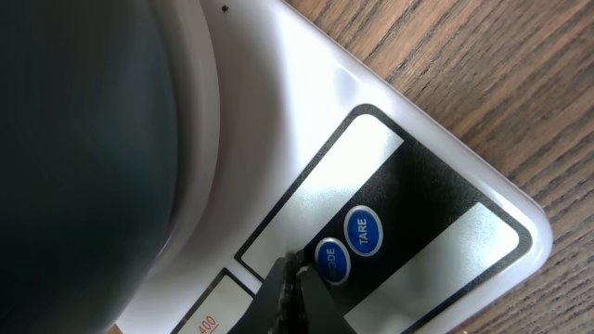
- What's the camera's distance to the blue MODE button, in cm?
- 9.2 cm
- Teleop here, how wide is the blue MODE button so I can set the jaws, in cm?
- 1.1 cm
